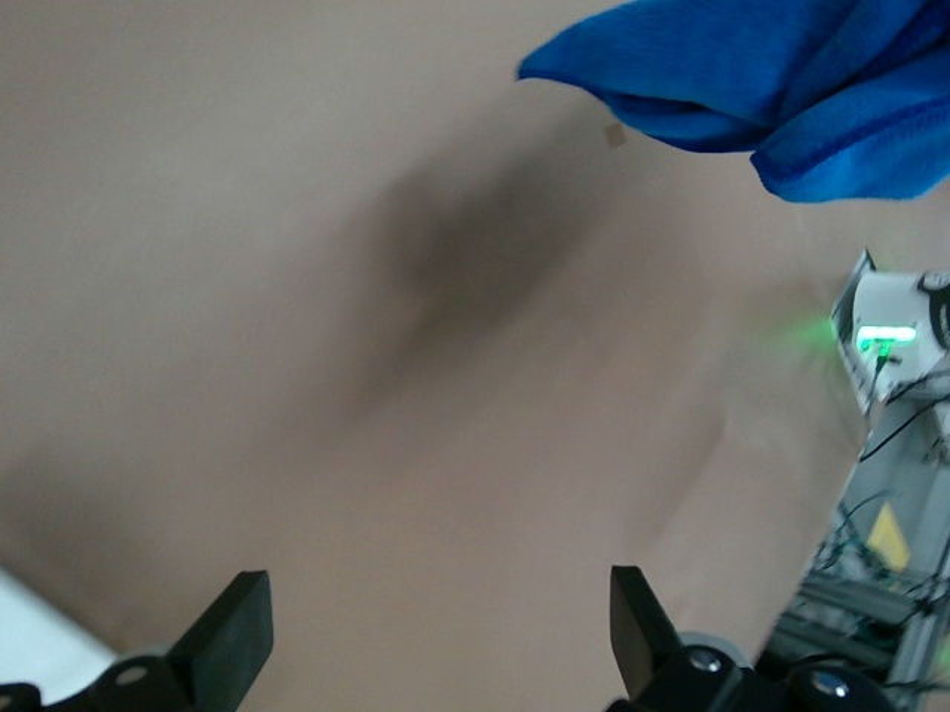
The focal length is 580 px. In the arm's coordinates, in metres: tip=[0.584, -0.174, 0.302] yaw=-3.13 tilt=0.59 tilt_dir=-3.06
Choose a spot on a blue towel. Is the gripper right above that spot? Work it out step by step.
Blue towel: pixel (833, 88)
Spot straight below the gripper: (232, 434)
Offset right in the image ≈ 0.209 m
Offset up in the image ≈ 0.181 m
Image right, in the arm's axes = (cos(yaw), sin(yaw)) = (cos(-3.13), sin(-3.13)) = (-1.000, -0.012)
Image up, in the arm's axes = (-sin(yaw), cos(yaw)) = (0.012, -1.000)
Move = offset right · image right + offset up · image up = 0.209 · (-1.000, -0.012) + 0.181 · (0.012, -1.000) = (-0.207, -0.184) m
Target = tip + move = (0.584, -0.174) + (-0.207, -0.184) = (0.377, -0.358) m
Distance to move = √((-0.207)² + (-0.184)²) = 0.277 m
Lined up (within 0.02 m)? 0.277 ≥ 0.02, so no
